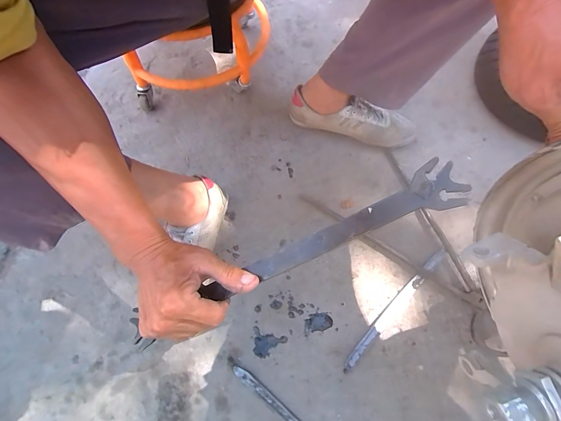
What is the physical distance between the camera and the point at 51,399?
17.93 inches

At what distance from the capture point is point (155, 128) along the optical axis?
0.67m

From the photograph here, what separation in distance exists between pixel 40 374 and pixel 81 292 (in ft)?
0.43

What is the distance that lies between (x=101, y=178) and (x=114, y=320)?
32.9 cm

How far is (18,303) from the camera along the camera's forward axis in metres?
0.51

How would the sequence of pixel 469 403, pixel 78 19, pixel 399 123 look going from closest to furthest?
pixel 78 19, pixel 469 403, pixel 399 123

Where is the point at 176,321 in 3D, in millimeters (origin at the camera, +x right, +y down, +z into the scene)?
(-101, 109, 282)

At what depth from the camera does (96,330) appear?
0.49m

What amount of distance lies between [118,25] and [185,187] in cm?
23.5

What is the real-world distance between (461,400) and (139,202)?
0.56 metres

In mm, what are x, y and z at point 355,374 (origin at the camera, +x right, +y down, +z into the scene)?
(123, 271, 478)

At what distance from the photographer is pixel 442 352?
1.594 feet

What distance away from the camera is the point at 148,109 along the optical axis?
0.67m

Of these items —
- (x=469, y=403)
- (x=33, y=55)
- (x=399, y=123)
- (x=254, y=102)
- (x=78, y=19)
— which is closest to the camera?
(x=33, y=55)

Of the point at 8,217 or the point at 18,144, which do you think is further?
the point at 8,217

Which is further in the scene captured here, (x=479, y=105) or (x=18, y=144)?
(x=479, y=105)

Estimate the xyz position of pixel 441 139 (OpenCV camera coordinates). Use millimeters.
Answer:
(354, -155, 632)

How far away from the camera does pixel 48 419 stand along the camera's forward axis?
44.5 centimetres

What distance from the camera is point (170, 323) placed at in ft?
0.91

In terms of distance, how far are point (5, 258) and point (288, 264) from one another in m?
0.59

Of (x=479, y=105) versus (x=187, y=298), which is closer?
(x=187, y=298)

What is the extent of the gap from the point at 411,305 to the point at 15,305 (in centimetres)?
70.2

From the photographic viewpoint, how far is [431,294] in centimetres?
51.9
